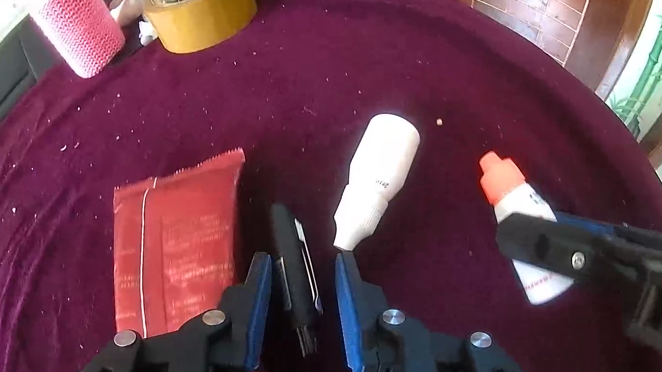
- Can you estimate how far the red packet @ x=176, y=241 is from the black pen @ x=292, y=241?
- 5.1 cm.
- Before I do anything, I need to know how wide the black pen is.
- 1.3 cm.
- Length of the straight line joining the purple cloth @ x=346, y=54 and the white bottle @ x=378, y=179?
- 11.8 cm.
